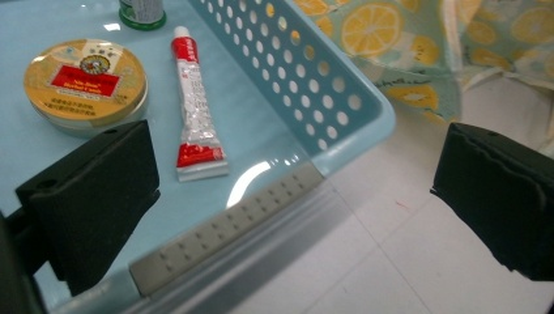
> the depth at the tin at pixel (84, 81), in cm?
18.6
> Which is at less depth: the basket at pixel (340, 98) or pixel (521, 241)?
pixel (521, 241)
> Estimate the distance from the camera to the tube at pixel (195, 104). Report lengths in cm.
20.1
